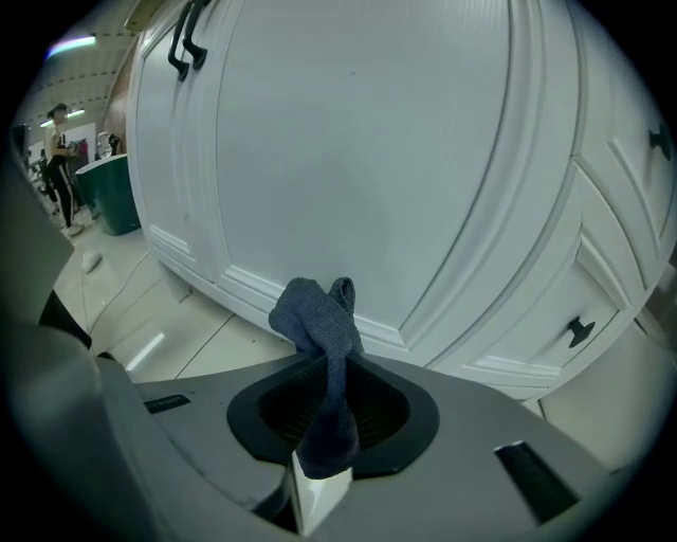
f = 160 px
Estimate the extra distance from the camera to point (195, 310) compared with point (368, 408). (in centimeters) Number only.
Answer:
27.3
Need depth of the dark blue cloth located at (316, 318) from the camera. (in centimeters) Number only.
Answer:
10.4
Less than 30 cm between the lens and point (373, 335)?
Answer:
Yes.
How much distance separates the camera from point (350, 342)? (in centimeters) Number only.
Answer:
10.2
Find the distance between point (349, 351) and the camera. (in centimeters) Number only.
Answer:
10.0
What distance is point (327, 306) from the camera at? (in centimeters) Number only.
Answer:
10.7
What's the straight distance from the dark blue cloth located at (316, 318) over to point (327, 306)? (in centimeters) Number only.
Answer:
1.1
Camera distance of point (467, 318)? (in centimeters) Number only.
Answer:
10.4
